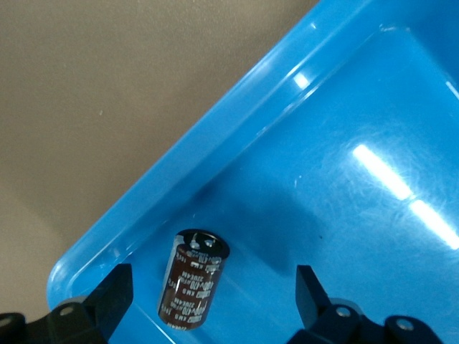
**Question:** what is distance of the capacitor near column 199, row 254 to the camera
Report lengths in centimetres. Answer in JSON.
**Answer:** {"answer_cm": 13.7}

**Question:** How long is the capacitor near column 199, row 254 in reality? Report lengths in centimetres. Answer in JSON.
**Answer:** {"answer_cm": 5.3}

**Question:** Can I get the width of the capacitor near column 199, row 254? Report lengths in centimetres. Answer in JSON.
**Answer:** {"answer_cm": 2.7}

